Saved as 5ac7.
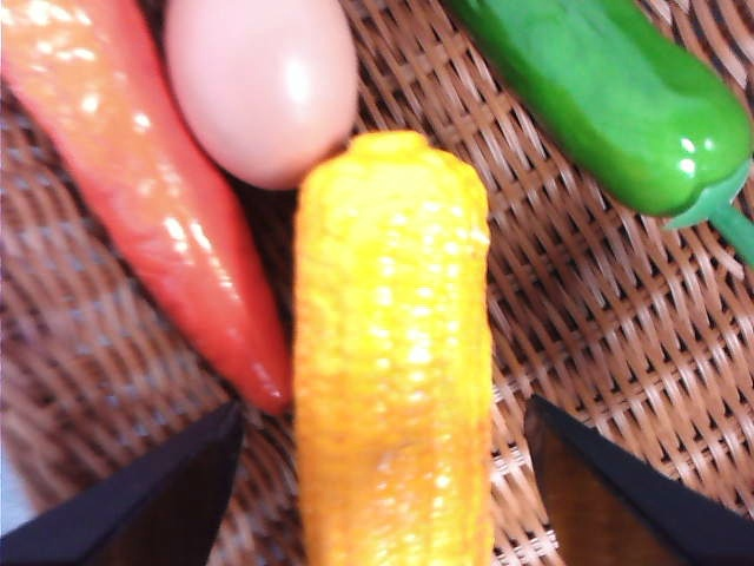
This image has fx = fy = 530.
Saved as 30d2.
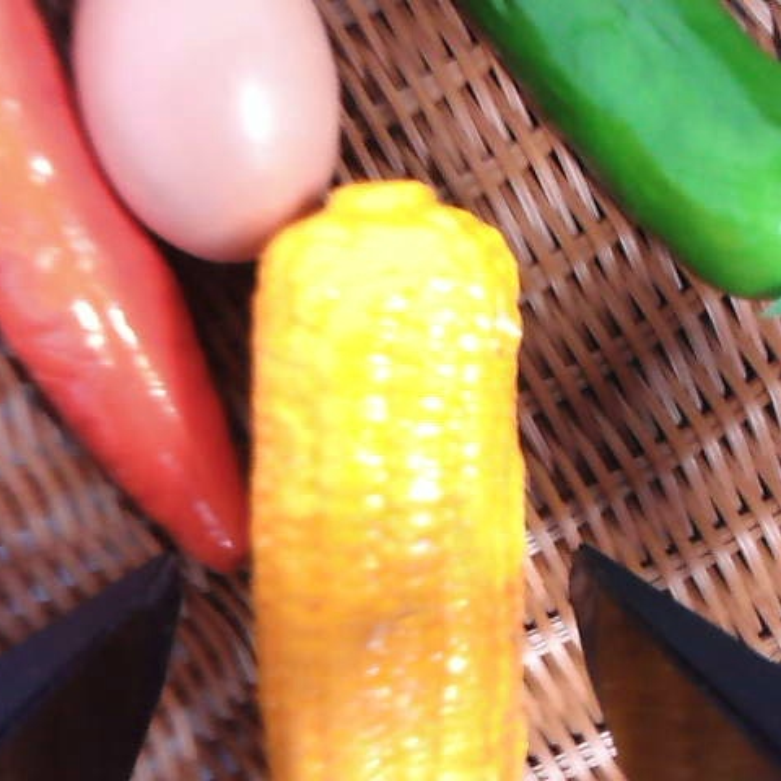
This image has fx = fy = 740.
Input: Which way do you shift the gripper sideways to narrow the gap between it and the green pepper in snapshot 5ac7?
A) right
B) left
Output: A
